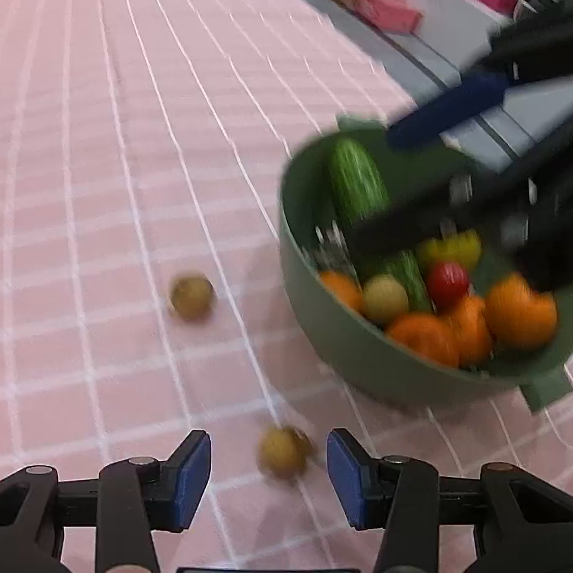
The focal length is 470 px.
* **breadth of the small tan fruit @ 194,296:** 1in.
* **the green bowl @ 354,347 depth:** 8in.
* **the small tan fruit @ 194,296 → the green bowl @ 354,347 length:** 4in.
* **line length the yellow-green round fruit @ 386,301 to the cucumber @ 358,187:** 3in.
